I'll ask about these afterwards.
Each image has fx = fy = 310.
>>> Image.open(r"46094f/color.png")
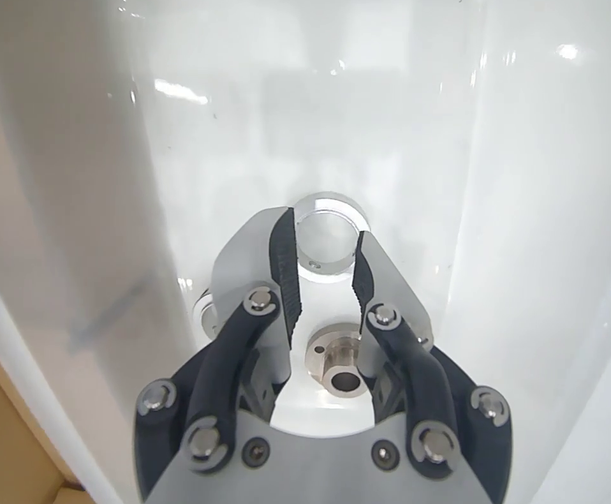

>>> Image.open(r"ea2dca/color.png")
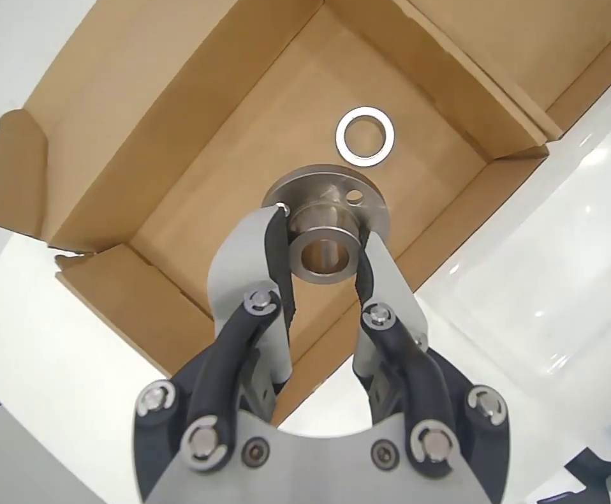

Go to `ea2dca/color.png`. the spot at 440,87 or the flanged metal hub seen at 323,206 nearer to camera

The flanged metal hub seen at 323,206.

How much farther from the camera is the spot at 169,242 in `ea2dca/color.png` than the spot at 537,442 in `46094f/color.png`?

3.0 inches.

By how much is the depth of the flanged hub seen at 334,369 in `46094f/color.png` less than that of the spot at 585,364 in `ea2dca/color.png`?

3.3 inches.

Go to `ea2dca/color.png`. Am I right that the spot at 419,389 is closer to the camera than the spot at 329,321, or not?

Yes.

